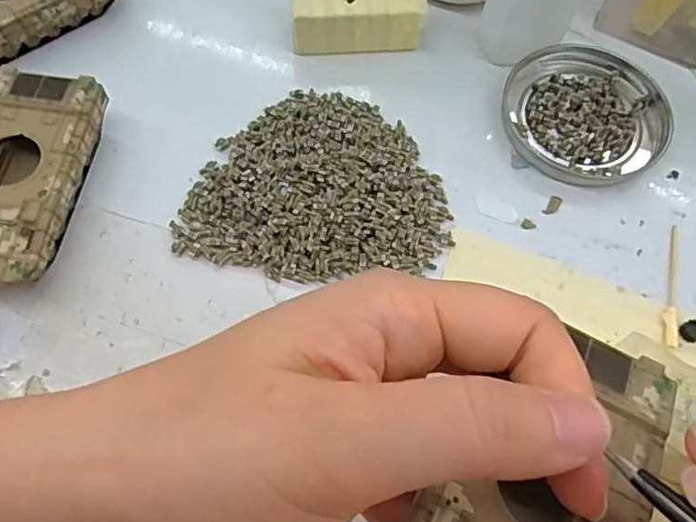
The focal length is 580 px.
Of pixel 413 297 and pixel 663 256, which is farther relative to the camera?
pixel 663 256

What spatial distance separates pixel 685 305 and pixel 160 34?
28.3cm

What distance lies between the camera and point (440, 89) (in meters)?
0.299

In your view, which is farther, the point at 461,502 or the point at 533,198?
the point at 533,198

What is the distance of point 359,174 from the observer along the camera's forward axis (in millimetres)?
264

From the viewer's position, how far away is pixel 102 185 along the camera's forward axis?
0.866 ft

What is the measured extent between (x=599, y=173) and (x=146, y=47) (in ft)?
0.767

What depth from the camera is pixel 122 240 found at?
25.4 cm

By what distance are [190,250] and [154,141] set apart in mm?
65

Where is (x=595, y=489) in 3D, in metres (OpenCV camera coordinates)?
(0.053, 0.049, 0.128)

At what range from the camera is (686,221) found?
0.888 ft

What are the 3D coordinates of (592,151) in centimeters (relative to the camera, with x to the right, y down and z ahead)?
(11.7, -5.3, 28.0)

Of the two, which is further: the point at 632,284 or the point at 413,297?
the point at 632,284

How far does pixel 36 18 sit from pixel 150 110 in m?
0.068

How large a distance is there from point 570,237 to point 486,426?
176mm

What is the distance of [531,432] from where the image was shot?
4.48 inches

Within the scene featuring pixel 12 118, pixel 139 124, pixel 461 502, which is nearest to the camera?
pixel 461 502

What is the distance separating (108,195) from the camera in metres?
0.262

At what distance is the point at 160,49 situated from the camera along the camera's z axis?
0.975ft

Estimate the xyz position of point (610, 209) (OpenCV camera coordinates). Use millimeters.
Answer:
(121, -24, 271)

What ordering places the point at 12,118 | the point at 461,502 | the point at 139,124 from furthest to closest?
the point at 139,124, the point at 12,118, the point at 461,502

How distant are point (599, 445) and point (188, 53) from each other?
0.265 metres

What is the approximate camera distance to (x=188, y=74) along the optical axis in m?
0.294
